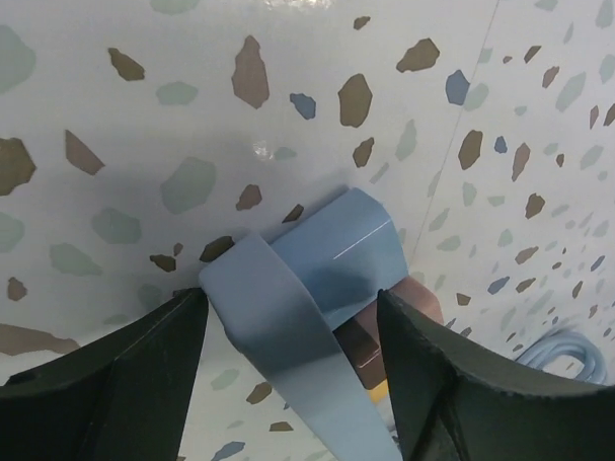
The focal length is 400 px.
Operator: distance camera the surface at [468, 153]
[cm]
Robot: 18.3 cm.
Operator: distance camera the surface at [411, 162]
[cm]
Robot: 17.0 cm.
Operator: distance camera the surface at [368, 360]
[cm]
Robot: 15.1 cm.
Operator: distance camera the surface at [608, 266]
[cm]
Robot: 32.3 cm.
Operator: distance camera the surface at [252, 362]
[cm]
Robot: 12.4 cm.
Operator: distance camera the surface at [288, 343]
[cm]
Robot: 12.5 cm.
